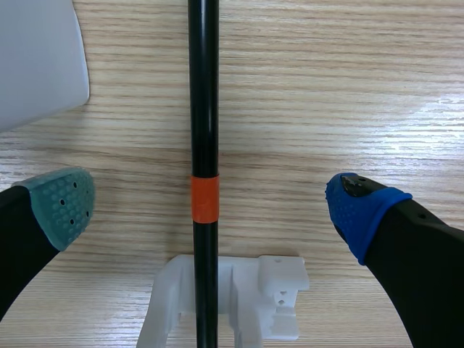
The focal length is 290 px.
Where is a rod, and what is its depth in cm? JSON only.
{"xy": [203, 109], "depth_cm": 10.3}
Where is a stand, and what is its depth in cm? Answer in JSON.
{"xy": [268, 296], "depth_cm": 15.0}
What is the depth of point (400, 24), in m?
0.12
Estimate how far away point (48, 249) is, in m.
0.09
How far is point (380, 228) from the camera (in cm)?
8.6
